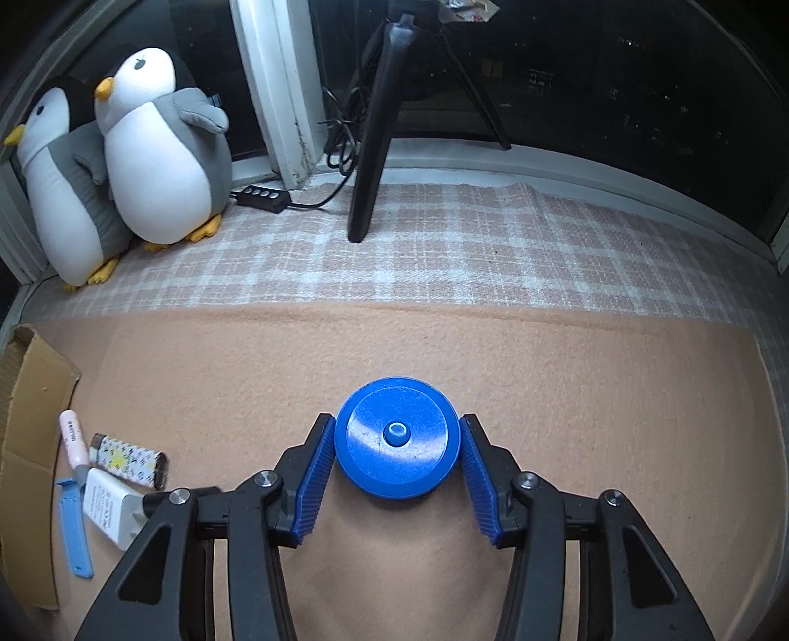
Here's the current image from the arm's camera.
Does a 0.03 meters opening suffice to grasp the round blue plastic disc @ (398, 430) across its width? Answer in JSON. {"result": false}
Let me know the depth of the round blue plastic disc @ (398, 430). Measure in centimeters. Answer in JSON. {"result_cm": 10.7}
